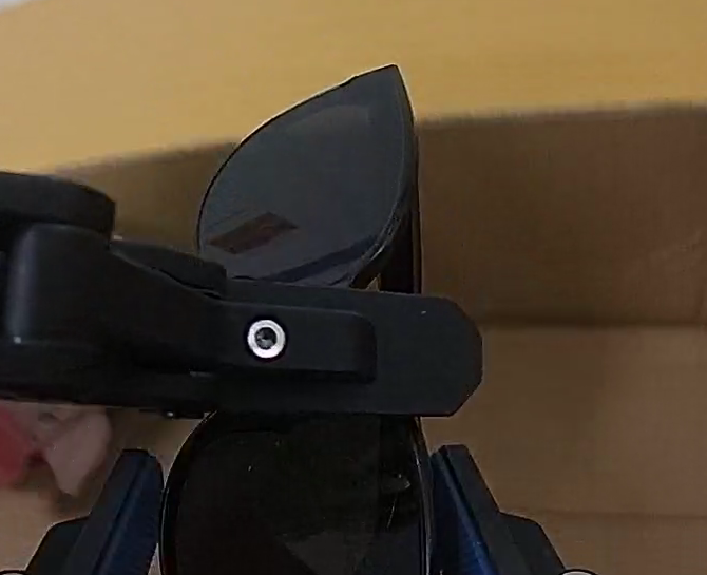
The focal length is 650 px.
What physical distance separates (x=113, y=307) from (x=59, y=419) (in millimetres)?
150

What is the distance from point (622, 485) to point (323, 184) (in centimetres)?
13.4

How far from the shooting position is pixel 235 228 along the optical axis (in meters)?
0.13

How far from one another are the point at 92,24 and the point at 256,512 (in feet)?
1.90

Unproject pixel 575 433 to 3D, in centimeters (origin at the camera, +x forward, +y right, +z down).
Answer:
(19.9, 7.3, 4.7)

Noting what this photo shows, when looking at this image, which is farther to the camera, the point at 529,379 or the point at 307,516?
the point at 529,379

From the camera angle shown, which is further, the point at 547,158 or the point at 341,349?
the point at 547,158

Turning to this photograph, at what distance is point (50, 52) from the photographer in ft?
1.78

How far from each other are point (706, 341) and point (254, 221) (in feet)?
0.55

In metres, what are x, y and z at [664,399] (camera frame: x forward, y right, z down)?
(0.196, 0.104, 0.036)

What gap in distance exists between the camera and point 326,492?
103 mm

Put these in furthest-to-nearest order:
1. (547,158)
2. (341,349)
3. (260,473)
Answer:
1. (547,158)
2. (260,473)
3. (341,349)

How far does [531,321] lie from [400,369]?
6.01 inches

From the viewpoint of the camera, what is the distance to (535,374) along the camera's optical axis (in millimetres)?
216

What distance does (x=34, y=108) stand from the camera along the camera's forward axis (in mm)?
469

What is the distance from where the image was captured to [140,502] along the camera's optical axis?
0.10 m

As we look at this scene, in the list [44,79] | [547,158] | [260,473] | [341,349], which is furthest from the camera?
[44,79]

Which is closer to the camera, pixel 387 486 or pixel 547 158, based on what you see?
pixel 387 486

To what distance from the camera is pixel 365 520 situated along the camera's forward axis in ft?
0.33

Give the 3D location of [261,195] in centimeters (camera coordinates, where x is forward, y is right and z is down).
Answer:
(12.9, -1.8, -1.9)

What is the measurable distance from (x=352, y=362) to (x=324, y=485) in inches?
1.16

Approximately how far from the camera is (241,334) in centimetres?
7.7

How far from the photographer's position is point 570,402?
0.675ft
